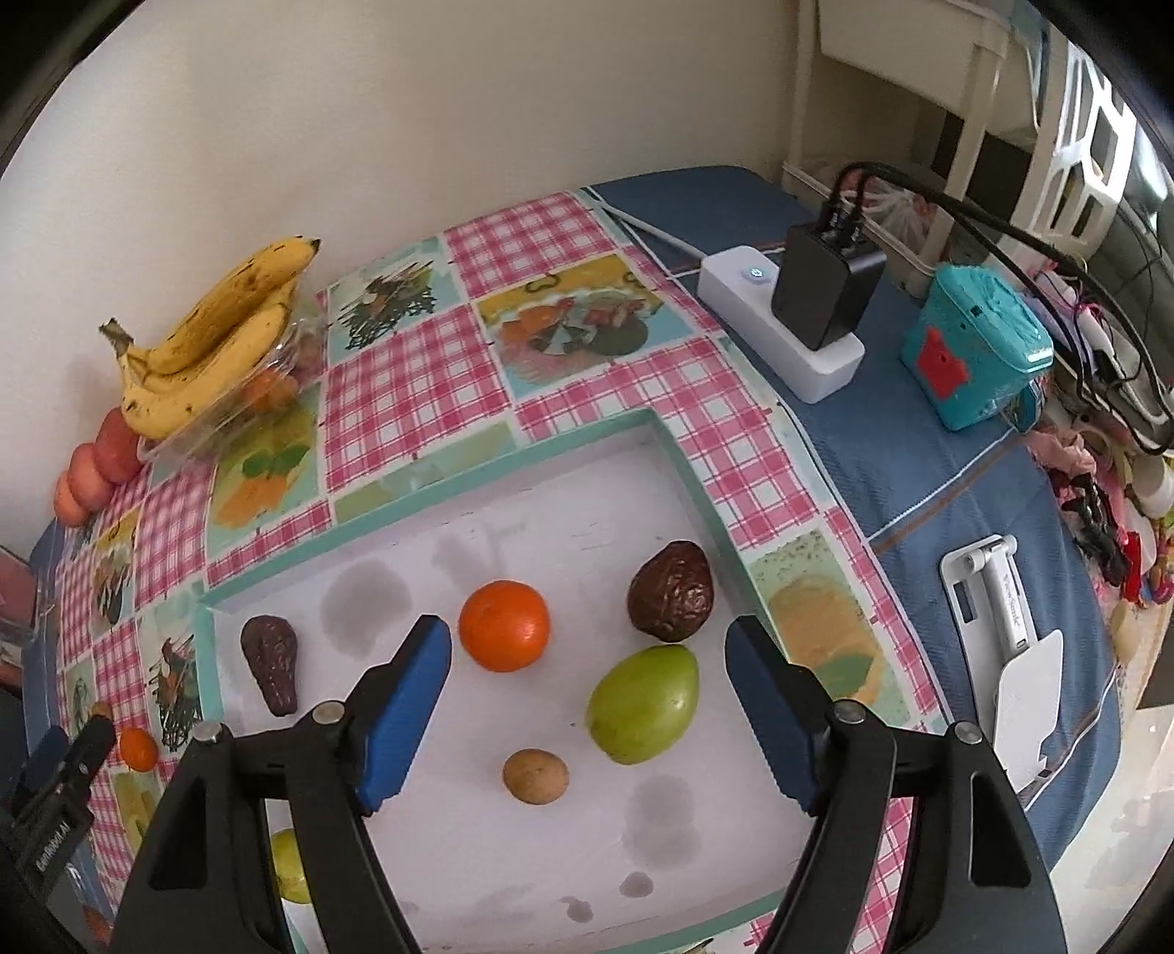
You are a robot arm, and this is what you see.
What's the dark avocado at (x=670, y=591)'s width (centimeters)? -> 4.0
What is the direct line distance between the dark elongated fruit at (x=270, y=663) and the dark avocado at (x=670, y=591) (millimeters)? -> 200
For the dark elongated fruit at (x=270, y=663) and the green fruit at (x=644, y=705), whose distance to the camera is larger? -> dark elongated fruit
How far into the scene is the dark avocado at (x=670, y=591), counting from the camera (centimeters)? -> 17.2
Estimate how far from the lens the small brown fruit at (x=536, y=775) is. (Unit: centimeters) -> 15.4
